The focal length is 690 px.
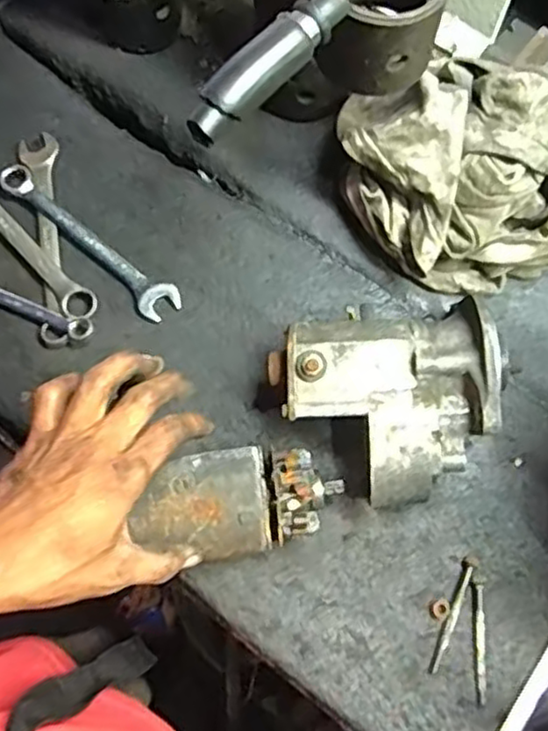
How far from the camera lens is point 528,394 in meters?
0.584

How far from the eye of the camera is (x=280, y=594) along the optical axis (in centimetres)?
56.0

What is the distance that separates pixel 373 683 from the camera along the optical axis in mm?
539

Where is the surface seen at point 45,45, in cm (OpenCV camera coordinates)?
(-22.4, -32.4, 68.4)

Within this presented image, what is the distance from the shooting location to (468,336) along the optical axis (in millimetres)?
507

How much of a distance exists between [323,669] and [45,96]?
1.837ft

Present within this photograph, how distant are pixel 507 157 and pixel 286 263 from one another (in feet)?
0.714

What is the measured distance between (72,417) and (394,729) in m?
0.323

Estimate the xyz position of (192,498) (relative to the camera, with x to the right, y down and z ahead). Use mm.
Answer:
(-52, 86, 505)

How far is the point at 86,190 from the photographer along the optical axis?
0.649 meters

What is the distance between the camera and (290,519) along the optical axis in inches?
20.40

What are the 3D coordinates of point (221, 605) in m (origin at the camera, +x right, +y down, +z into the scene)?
(-0.035, 0.173, 0.558)

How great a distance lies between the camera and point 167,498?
0.505 metres

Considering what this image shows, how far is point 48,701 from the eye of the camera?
465 mm

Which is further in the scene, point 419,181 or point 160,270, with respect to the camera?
point 160,270

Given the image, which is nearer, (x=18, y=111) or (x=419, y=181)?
(x=419, y=181)

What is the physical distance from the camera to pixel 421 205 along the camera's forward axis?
532 mm

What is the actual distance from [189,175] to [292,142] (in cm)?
10.3

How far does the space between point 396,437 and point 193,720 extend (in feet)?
3.018

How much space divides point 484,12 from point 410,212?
424 millimetres
